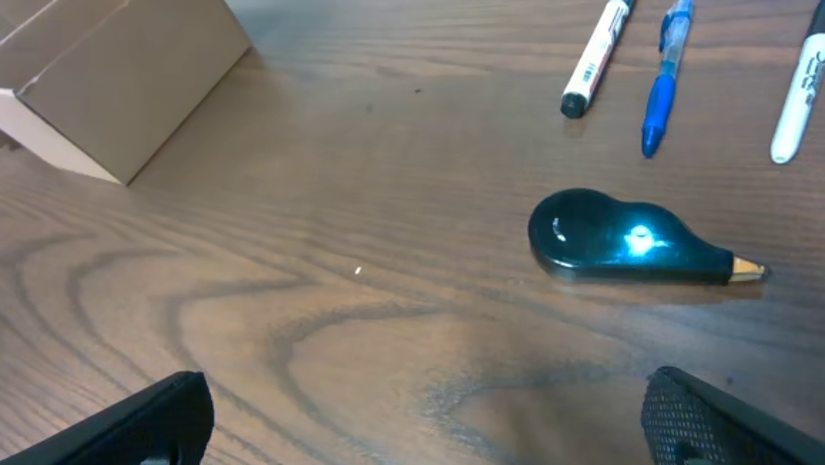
Query: left/right distance from the fingertips to the box @ (91, 82)
Result: 25.4 cm left.
Query: How far is the box @ (91, 82) from the tool's pointing line, up or down, in the wrist camera image?
Result: 3.2 cm up.
Query: How far from the camera would you say the box @ (91, 82) is?
Result: 34.9 cm.
